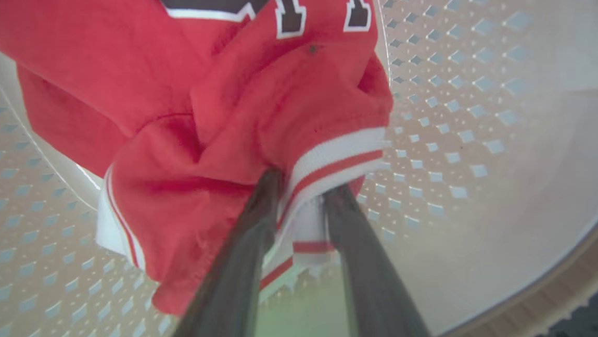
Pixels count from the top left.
shallower of pixel (427, 34) and pixel (552, 215): pixel (552, 215)
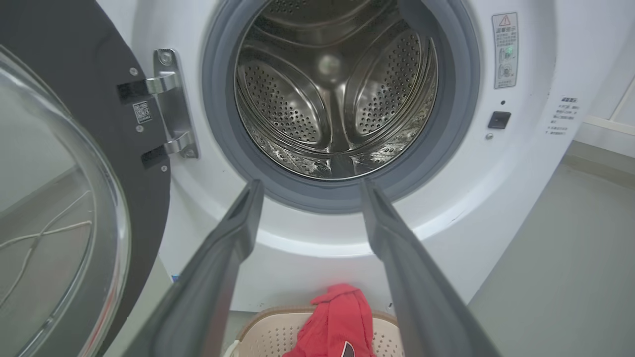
shallower of pixel (138, 178) and pixel (365, 46): pixel (138, 178)
